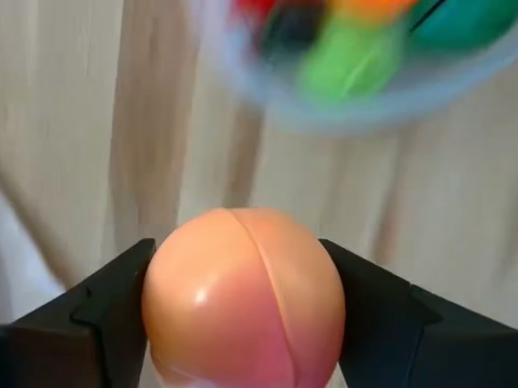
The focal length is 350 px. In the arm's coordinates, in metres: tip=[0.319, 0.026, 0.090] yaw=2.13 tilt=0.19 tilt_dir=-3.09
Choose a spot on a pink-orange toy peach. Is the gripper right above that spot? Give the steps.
Pink-orange toy peach: pixel (244, 313)
Spot straight below the gripper: (242, 259)
Gap right in the image ≈ -0.006 m
Gap up in the image ≈ 0.001 m
Image right, in the arm's axes = (cos(yaw), sin(yaw)) = (cos(2.13), sin(2.13)) = (-0.531, 0.848)
Image up, in the arm's axes = (-sin(yaw), cos(yaw)) = (-0.848, -0.531)
Move = gap right * image right + gap up * image up = -0.006 * (-0.531, 0.848) + 0.001 * (-0.848, -0.531) = (0.002, -0.006) m
Goal = tip + move = (0.319, 0.026) + (0.002, -0.006) = (0.321, 0.020) m
Distance to move = sqrt(0.002^2 + (-0.006)^2) = 0.006 m
Lined up (within 0.02 m)? 0.006 < 0.02, so yes
